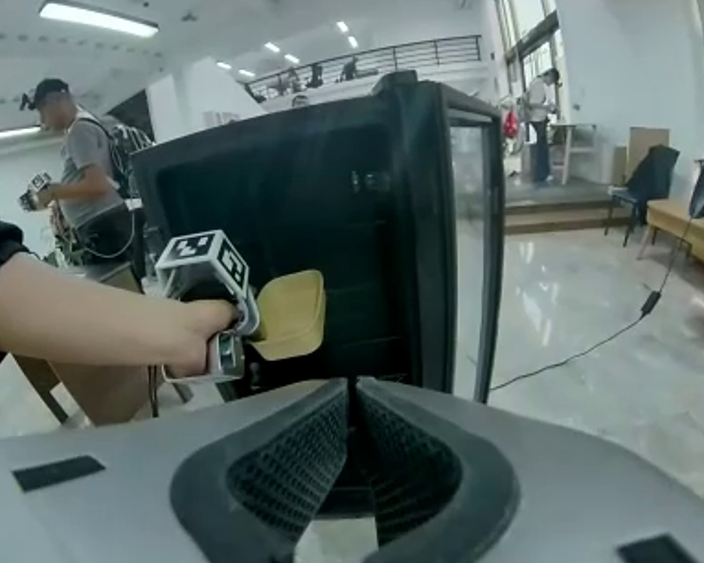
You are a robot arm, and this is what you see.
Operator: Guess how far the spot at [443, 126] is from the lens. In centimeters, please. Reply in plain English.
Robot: From where the picture was taken, the spot at [443, 126] is about 23.9 centimeters away.
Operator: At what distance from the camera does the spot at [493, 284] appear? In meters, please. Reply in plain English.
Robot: From the viewpoint of this photo, the spot at [493, 284] is 0.617 meters away.
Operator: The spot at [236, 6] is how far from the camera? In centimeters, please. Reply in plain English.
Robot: Seen from the camera, the spot at [236, 6] lies at a depth of 195.8 centimeters.
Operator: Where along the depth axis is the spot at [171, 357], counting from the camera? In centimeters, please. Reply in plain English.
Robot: The estimated depth of the spot at [171, 357] from the camera is 23.2 centimeters.
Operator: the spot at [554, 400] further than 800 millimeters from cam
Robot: Yep.
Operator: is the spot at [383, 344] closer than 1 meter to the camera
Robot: Yep.
